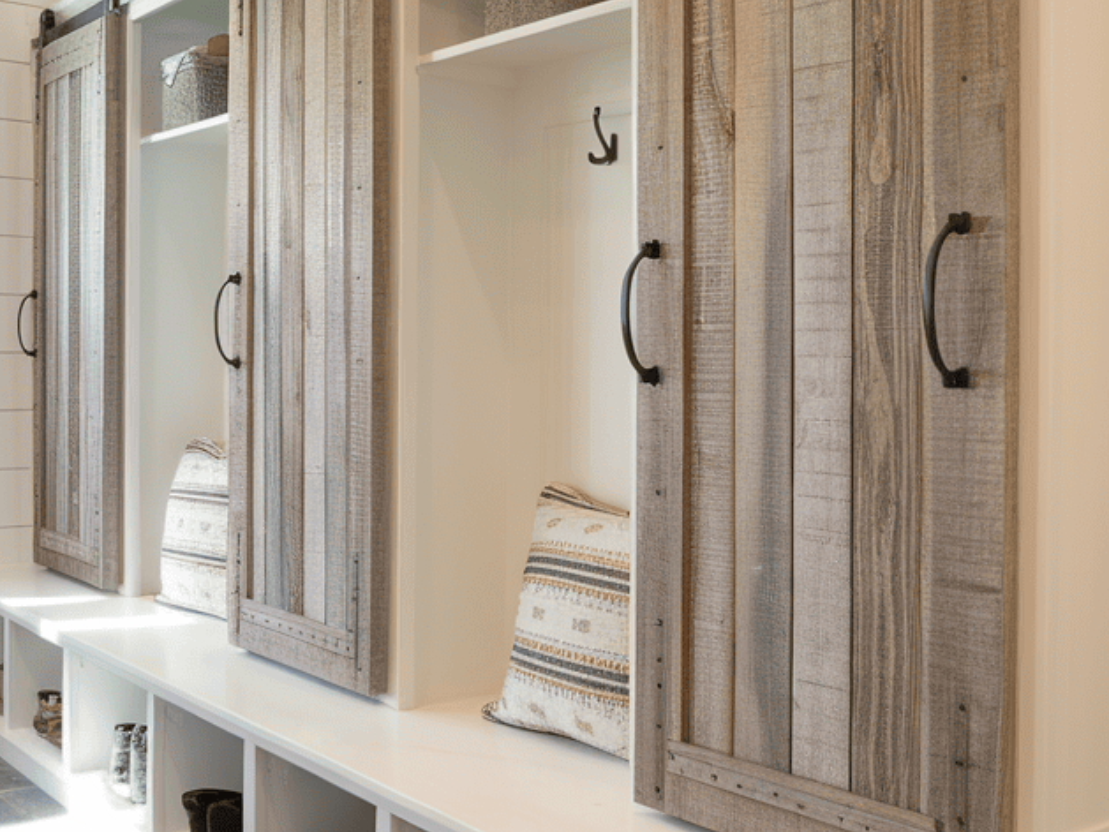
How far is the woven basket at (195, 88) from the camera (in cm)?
336.1
